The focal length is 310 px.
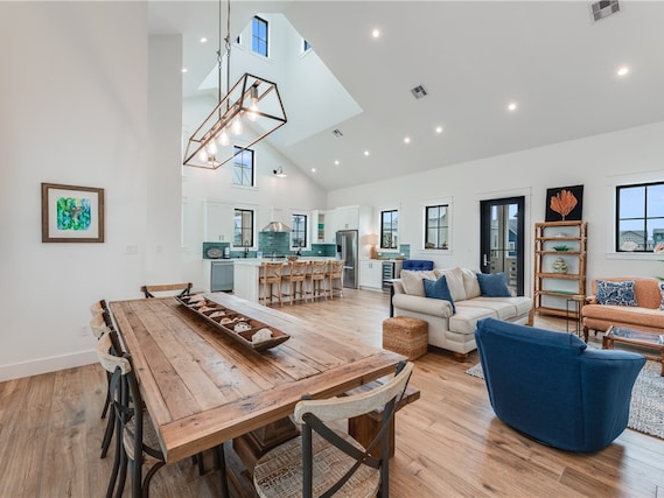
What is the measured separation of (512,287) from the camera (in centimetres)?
666

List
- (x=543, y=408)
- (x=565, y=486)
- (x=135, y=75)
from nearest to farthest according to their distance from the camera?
(x=565, y=486) < (x=543, y=408) < (x=135, y=75)

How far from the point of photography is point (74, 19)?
3.08 meters

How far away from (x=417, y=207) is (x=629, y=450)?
6.64m

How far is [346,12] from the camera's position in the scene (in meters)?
4.88

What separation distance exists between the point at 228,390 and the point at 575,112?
6612mm

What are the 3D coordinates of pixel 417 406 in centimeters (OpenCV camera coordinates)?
(69, 127, 252)

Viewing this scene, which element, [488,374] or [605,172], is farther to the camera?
[605,172]

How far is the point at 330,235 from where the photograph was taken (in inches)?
398

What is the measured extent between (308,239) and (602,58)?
7.90m

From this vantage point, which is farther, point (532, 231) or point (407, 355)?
point (532, 231)

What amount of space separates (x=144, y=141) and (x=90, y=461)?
3150mm

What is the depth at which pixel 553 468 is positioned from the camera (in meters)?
1.86

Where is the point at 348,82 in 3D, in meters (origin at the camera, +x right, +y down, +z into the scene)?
(0.32, -3.35, 6.23)

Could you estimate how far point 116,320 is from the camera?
2.17 meters

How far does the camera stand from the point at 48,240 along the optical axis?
2.98 meters

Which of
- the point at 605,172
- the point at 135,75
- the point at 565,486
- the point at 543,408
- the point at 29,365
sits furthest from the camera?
the point at 605,172

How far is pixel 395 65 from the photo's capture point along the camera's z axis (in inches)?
216

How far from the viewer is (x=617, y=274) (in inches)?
207

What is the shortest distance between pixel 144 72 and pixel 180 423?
4.03 metres

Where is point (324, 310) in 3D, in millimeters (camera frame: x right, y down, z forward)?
(-146, 1218, 6104)

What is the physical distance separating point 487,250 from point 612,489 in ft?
18.8
